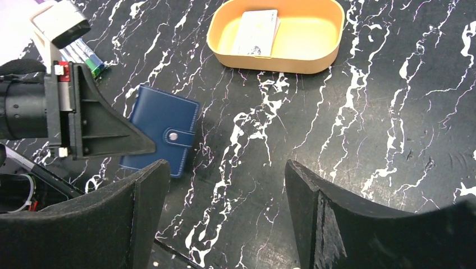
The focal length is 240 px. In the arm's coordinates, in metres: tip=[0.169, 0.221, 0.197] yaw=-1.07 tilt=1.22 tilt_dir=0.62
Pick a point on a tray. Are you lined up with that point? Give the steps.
Tray: pixel (305, 50)
Going straight down, the gripper lands at: (274, 193)
Error right in the picture ≈ 0.059 m
Error up in the picture ≈ 0.201 m
Picture right, in the arm's axes = (cos(yaw), sin(yaw)) = (cos(-1.07), sin(-1.07)) = (0.480, -0.877)
Picture up, in the arm's axes = (-sin(yaw), cos(yaw)) = (0.877, 0.480)
Move = error right × picture right + error up × picture up = 0.059 × (0.480, -0.877) + 0.201 × (0.877, 0.480) = (0.205, 0.045) m
New position = tip + move = (0.169, 0.221) + (0.205, 0.045) = (0.374, 0.266) m
Distance to move = √(0.205² + 0.045²) = 0.210 m
Lined up (within 0.02 m)? 0.210 ≥ 0.02, so no
